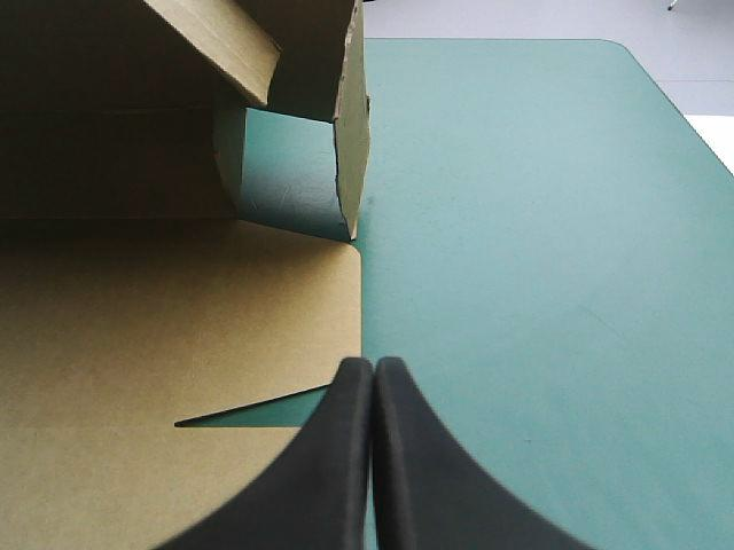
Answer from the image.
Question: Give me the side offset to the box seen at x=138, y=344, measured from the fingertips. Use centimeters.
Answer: 13.7 centimeters left

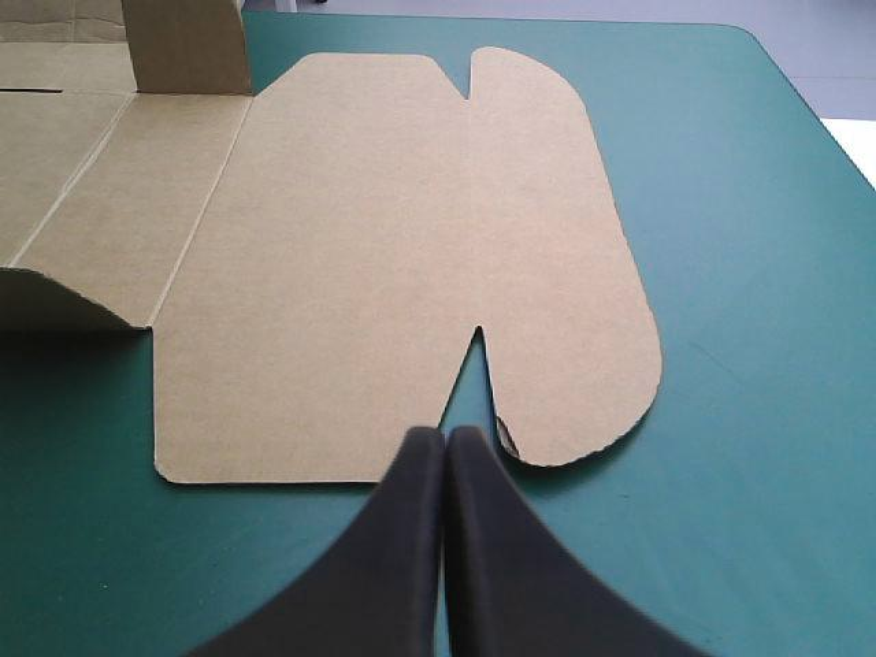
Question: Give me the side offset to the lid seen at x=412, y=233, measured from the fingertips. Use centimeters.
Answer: 1.8 centimeters left

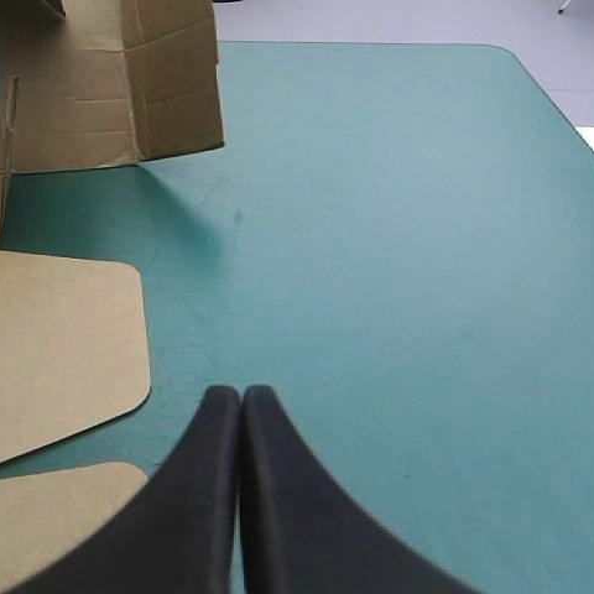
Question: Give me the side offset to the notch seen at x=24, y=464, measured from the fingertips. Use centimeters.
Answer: 10.2 centimeters left

